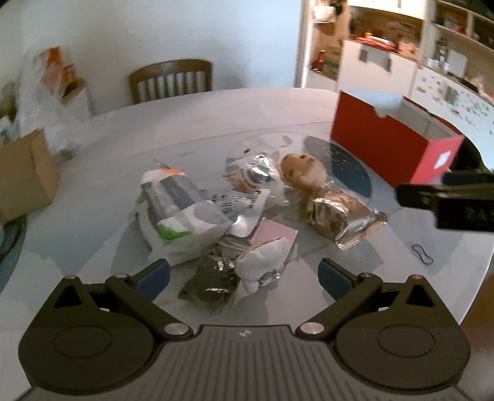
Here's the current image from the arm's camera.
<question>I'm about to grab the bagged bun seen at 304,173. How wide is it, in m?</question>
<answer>0.047 meters</answer>
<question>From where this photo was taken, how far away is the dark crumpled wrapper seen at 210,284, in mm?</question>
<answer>198 millimeters</answer>
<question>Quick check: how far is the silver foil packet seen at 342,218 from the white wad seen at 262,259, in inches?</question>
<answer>4.3 inches</answer>
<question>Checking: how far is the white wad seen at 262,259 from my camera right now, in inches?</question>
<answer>7.1 inches</answer>
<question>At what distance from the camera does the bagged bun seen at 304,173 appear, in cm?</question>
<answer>28.3 centimeters</answer>
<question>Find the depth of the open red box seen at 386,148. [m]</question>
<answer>0.335 meters</answer>
